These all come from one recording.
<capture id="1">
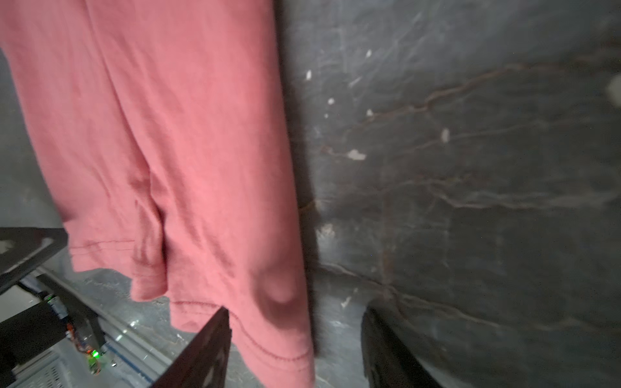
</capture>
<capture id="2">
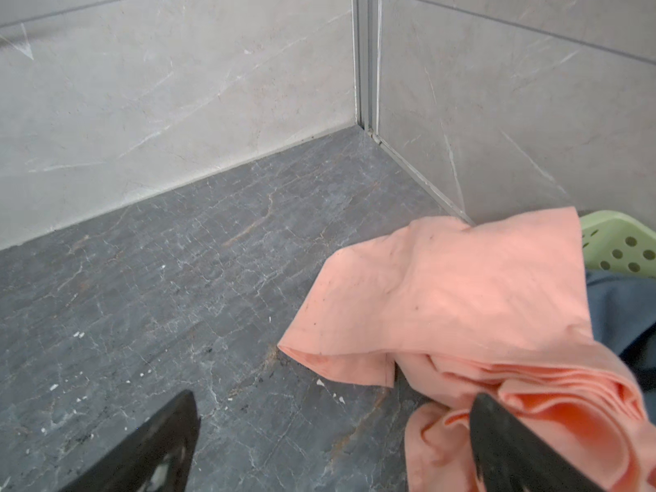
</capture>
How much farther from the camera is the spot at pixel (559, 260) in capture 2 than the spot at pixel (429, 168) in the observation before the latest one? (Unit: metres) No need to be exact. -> 0.13 metres
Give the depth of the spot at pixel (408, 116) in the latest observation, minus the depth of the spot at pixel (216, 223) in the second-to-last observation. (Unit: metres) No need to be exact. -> 0.36 metres
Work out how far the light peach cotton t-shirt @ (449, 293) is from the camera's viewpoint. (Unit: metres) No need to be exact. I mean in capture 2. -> 0.18 metres
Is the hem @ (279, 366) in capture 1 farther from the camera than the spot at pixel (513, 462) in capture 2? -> Yes
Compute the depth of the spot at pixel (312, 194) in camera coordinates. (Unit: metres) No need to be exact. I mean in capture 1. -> 0.09 metres
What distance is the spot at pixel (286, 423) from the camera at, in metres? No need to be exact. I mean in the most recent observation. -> 0.24 metres
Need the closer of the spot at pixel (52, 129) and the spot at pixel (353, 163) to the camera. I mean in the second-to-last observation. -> The spot at pixel (353, 163)
